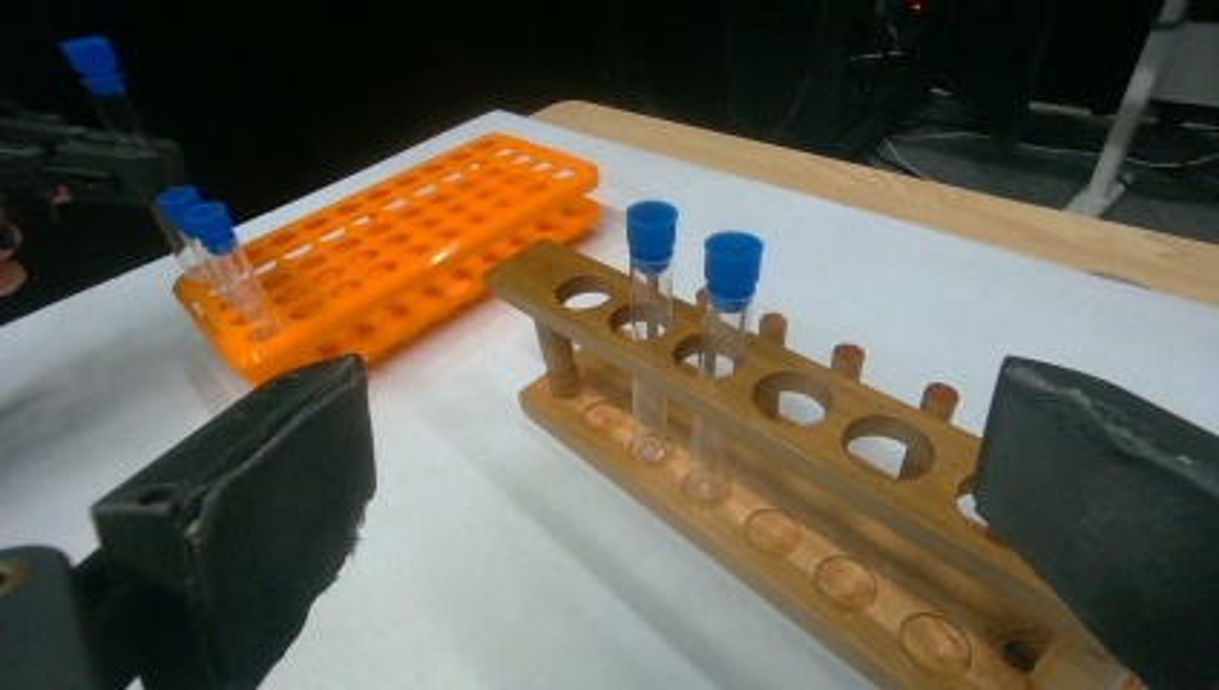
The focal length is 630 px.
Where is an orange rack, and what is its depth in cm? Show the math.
Position in the image: (369, 268)
Edge pixels: (217, 348), (589, 167)
Size in pixels = sqrt((589 - 217)**2 + (348 - 167)**2) = 414 px
Real size ~ 23.8 cm
Distance from the camera = focal length * real size / size in pixels = 630 * 23.8 / 414 = 36.2 cm
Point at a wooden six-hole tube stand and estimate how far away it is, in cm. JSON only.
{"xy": [849, 539], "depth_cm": 22.1}
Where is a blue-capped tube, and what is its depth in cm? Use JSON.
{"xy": [734, 248], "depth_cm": 17.3}
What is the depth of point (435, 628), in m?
0.23
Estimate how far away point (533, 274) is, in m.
0.25
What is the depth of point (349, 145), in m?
1.14
